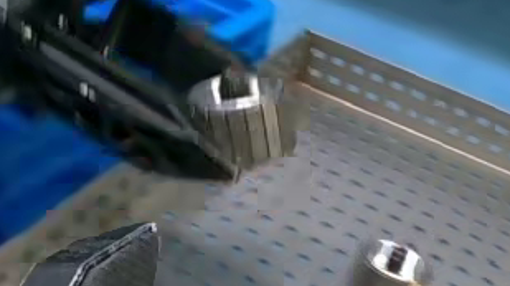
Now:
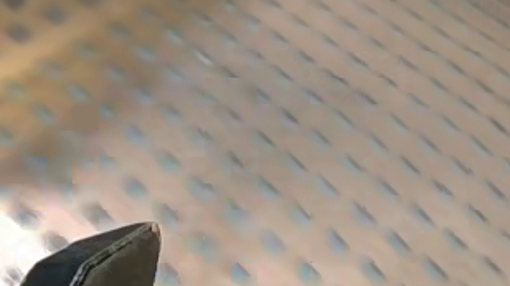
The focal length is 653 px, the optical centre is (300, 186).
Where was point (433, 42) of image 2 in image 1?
[371, 200]
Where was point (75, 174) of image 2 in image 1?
out of view
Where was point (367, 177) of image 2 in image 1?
out of view
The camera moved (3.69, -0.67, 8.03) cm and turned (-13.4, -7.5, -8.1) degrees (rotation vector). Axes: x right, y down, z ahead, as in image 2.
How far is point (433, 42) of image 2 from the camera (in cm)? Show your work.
Match in image 1: (371, 200)
Lens distortion: small
Without the rotation = (371, 200) rotated by (13.4, 7.5, 8.1) degrees = (470, 61)
Parallax in x = 470 - 433 = 37 px
Pixels from centre = 470 - 300 = 170 px
Depth = (focal length × move right - pixels from centre × move ahead) / parallax = (653 × 3.69 - 170 × 8.03) / 37 = (2409.57 - 1365.1) / 37 = 1044.47 / 37 = 28.2 cm
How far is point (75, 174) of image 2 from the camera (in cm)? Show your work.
Match in image 1: out of view, so can't triangulate
Depth by eye ≈ 21.0 cm
